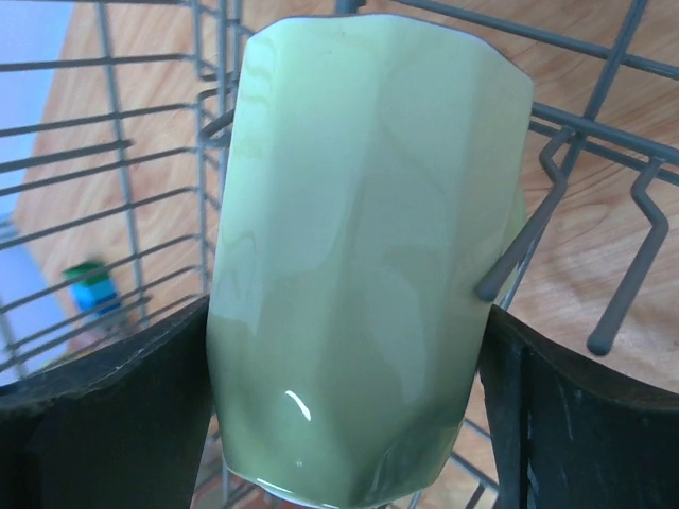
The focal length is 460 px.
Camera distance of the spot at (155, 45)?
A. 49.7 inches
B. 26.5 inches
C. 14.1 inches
C. 14.1 inches
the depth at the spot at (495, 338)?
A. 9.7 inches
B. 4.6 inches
B. 4.6 inches
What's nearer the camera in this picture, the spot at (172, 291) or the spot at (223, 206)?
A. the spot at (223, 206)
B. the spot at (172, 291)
A. the spot at (223, 206)
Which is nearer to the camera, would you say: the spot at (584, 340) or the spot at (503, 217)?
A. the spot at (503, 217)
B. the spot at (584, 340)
A. the spot at (503, 217)
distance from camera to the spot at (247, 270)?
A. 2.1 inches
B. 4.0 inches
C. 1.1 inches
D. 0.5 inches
B. 4.0 inches
